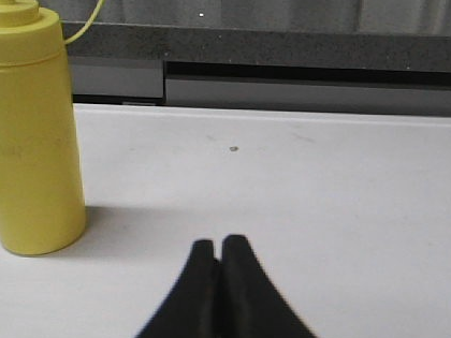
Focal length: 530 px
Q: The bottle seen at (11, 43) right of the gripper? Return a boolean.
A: False
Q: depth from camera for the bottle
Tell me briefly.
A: Measured from the camera, the bottle is 0.303 m away.
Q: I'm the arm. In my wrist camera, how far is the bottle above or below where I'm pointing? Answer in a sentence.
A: Looking through the wrist camera, the vertical separation between the gripper's forward line and the bottle is 0.013 m up.
